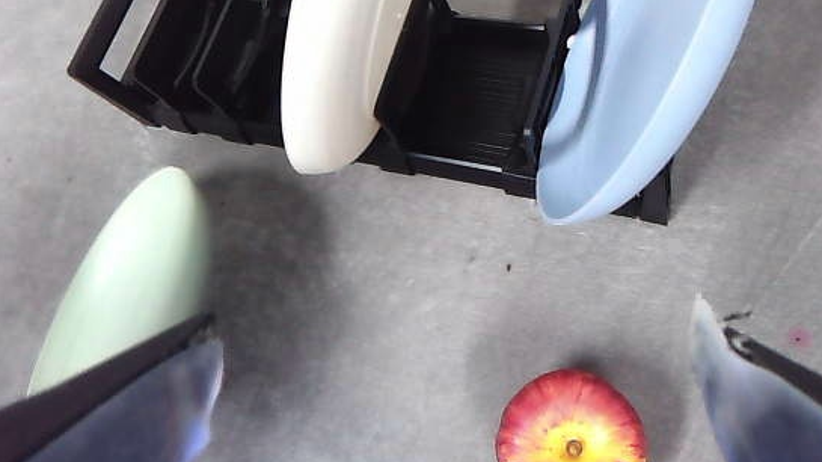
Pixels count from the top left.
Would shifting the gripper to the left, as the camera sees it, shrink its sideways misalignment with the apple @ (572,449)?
no
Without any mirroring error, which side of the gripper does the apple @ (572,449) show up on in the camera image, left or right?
right
